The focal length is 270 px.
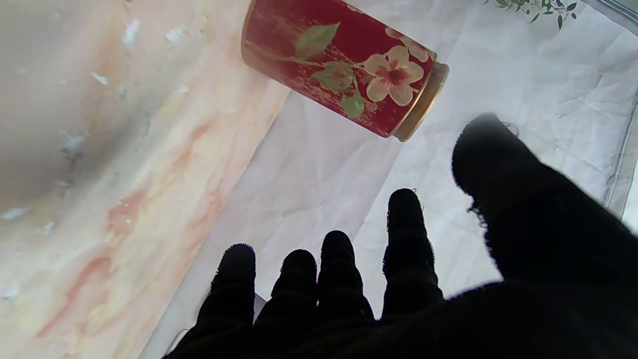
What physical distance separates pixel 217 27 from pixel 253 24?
0.163ft

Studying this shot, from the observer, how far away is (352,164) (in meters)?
0.510

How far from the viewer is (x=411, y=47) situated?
0.818 feet

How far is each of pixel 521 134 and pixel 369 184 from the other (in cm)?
33.1

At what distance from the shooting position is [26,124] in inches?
4.59

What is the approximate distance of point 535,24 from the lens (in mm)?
614

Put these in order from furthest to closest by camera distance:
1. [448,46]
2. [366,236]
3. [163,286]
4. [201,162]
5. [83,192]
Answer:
1. [448,46]
2. [366,236]
3. [163,286]
4. [201,162]
5. [83,192]

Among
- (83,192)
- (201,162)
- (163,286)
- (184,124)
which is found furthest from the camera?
(163,286)

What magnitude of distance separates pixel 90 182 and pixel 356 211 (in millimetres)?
385

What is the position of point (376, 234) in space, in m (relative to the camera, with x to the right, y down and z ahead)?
(0.092, 0.103, 0.482)

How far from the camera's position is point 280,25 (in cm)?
25.1

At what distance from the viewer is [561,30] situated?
61.3 cm

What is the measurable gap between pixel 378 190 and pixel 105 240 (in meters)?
0.396

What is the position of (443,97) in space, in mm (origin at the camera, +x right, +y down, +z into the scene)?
(244, -161, 557)

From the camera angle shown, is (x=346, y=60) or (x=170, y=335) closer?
(x=346, y=60)

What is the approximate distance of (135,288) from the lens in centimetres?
31.3

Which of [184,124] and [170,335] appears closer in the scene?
[184,124]

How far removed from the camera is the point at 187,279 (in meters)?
0.446

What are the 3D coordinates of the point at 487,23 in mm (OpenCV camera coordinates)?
(365, -342, 607)

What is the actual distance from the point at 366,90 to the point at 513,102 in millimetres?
472

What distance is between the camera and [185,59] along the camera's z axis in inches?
7.83

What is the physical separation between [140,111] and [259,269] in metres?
0.341

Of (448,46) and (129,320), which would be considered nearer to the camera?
(129,320)
